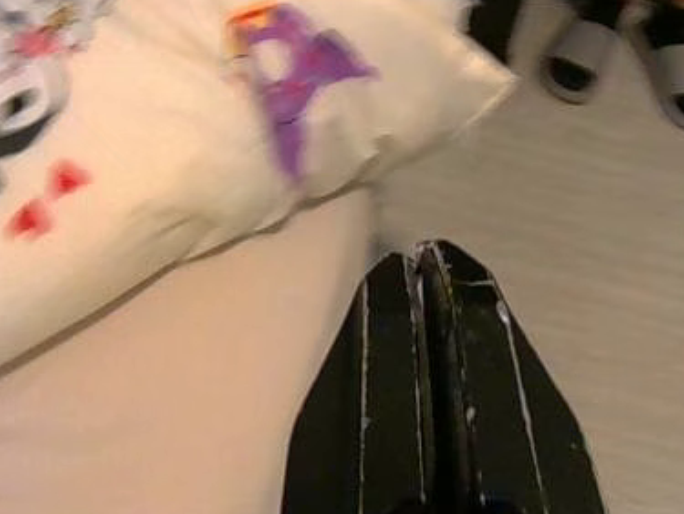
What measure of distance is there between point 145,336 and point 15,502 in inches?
4.71

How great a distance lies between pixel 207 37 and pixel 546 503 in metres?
0.48

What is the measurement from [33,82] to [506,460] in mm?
481

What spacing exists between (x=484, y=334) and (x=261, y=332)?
1.439ft

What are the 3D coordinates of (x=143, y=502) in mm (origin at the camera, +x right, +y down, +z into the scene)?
(-112, 137, 437)

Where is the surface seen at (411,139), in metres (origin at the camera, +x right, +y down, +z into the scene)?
(0.052, -0.089, 0.559)

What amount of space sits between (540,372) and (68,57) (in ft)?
1.57

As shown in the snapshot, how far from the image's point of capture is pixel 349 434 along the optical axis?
7.6 cm

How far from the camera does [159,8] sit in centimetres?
50.8

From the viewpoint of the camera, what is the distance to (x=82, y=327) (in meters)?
0.50

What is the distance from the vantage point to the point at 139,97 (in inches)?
19.16

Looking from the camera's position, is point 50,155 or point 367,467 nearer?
point 367,467

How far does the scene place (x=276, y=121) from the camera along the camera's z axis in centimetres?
51.0

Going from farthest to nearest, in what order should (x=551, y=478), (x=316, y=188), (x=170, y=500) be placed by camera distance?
(x=316, y=188), (x=170, y=500), (x=551, y=478)

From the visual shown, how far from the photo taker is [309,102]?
0.52 m

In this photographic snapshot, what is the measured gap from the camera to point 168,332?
0.50 m

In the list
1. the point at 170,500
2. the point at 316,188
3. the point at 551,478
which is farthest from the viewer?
the point at 316,188

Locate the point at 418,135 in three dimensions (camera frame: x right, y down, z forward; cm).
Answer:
(5.8, -9.2, 56.2)

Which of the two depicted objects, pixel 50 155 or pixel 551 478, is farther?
pixel 50 155

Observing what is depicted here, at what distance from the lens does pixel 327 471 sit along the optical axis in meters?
0.07

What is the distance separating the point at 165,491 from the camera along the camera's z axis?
442 millimetres

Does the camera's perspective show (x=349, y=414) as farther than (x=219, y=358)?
No
